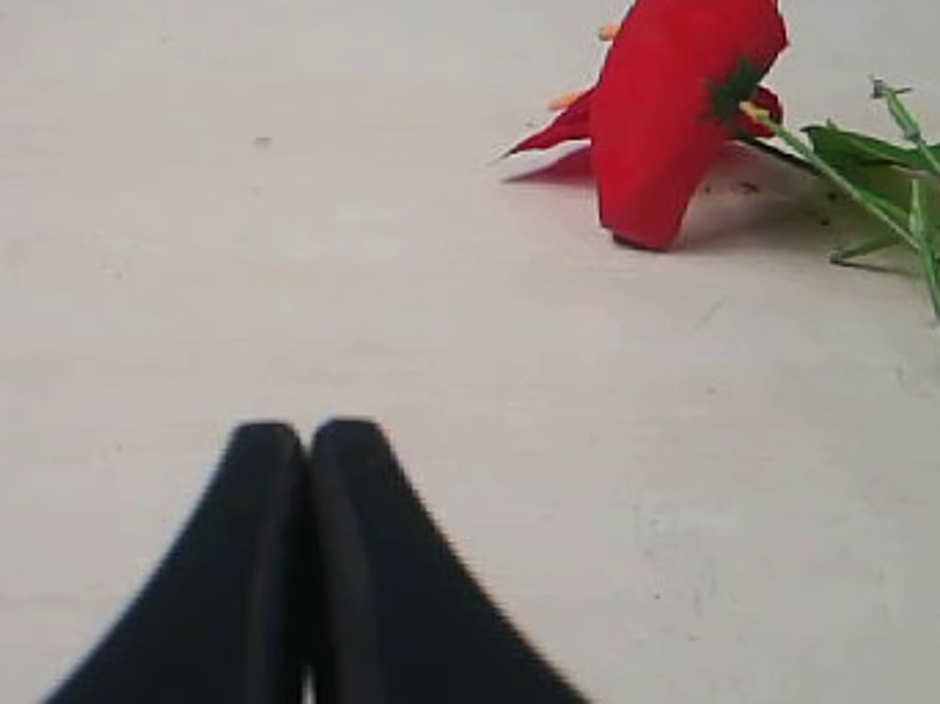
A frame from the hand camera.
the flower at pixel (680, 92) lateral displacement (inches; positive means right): 5
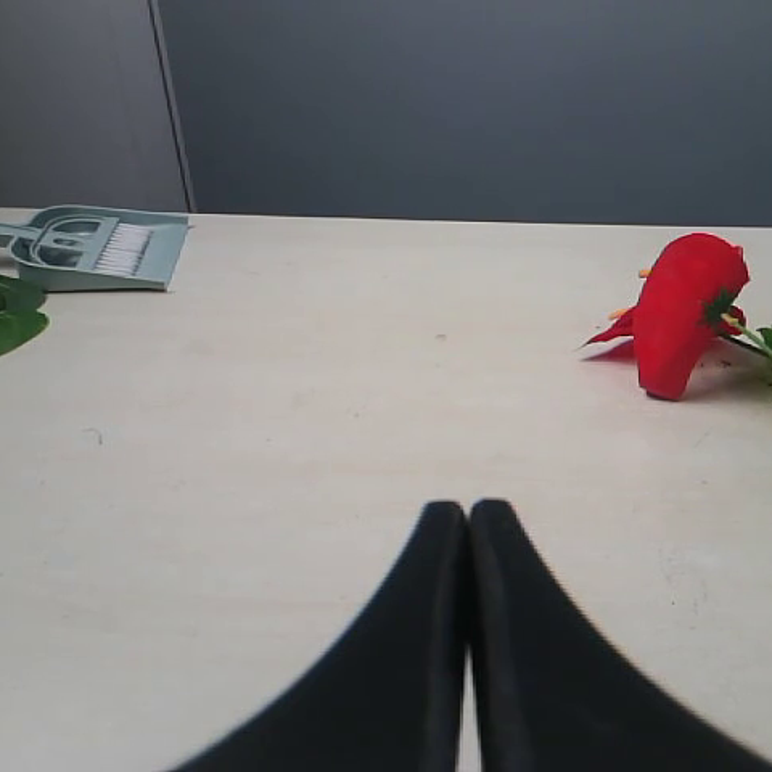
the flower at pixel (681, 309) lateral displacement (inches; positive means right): 5
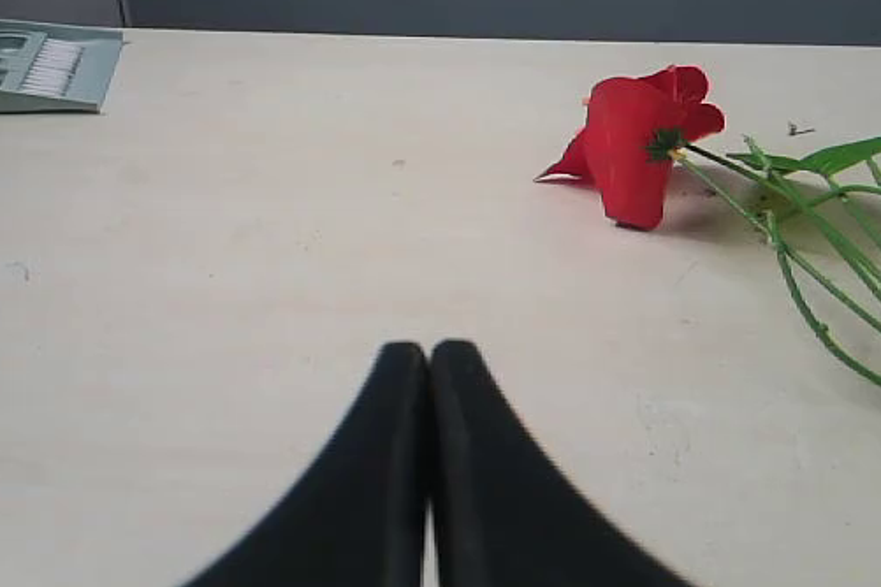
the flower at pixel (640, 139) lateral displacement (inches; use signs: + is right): 4
